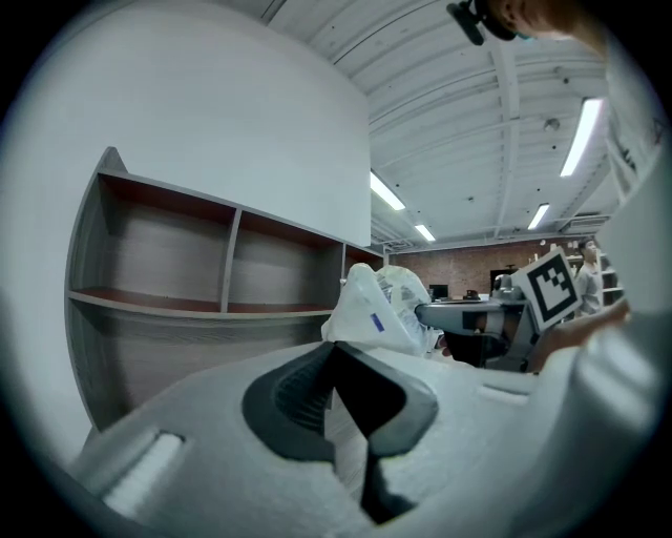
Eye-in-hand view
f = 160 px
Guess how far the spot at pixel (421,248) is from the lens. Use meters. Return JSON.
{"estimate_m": 4.77}
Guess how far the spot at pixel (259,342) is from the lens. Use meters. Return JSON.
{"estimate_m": 0.41}
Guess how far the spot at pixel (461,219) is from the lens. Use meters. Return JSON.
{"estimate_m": 3.11}
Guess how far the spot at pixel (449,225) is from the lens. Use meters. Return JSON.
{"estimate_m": 3.50}
